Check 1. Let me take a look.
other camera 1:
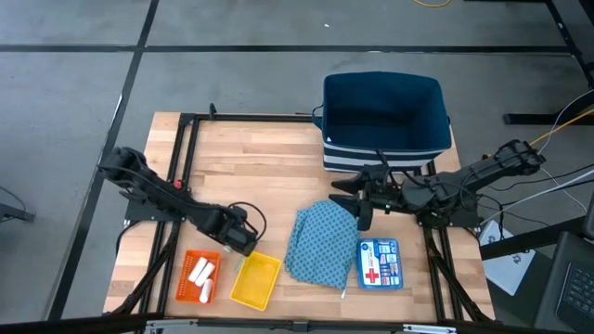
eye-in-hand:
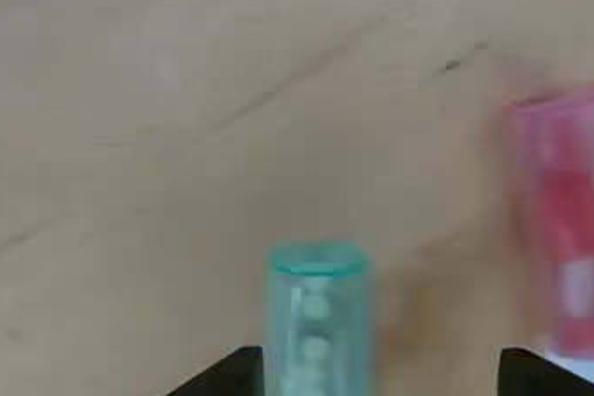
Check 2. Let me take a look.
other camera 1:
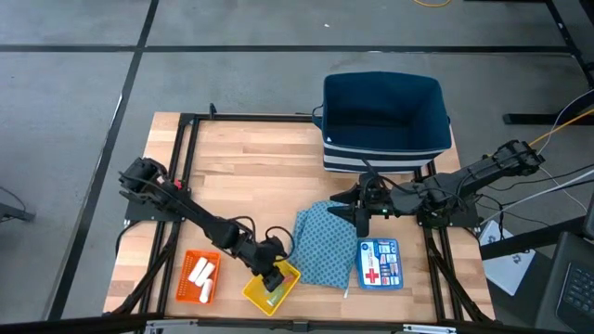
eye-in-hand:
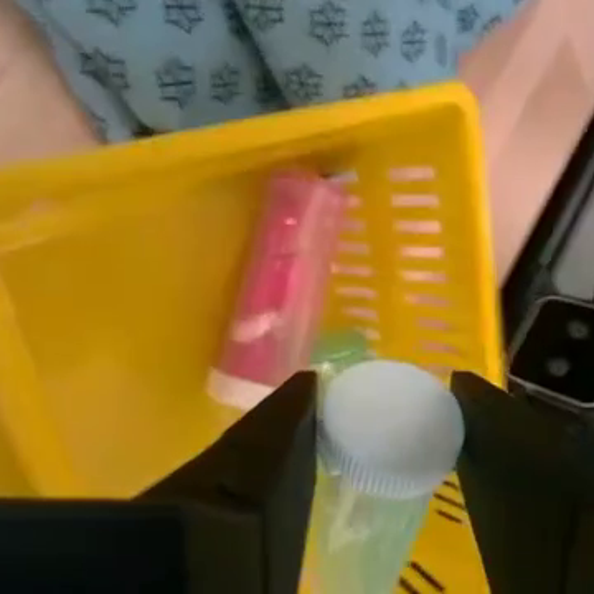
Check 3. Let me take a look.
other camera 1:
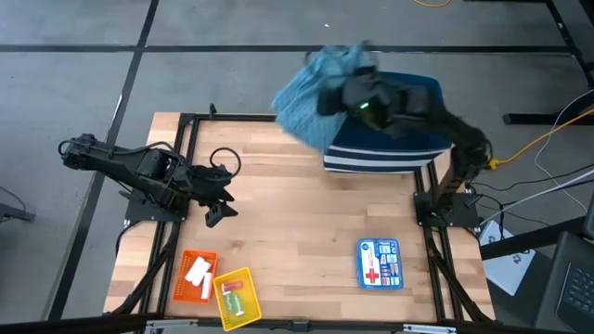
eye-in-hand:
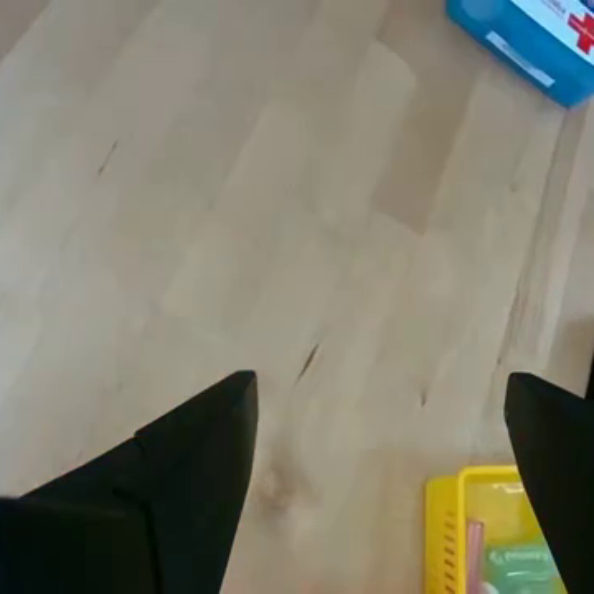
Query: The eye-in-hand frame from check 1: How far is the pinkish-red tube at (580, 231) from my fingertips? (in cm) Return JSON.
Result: {"value_cm": 7.1}
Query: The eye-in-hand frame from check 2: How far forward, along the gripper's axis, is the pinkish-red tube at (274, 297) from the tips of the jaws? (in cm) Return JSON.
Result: {"value_cm": 5.8}
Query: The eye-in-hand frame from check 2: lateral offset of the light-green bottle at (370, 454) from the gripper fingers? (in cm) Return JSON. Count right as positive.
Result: {"right_cm": -0.3}
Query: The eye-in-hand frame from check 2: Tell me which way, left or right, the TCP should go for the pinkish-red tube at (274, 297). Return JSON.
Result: {"value": "left"}
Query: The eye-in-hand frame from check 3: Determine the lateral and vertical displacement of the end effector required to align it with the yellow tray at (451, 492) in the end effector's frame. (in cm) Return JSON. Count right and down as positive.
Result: {"right_cm": 7.1, "down_cm": 18.5}
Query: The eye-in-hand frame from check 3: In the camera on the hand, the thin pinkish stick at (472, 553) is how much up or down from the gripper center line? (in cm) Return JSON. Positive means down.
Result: {"down_cm": 23.8}
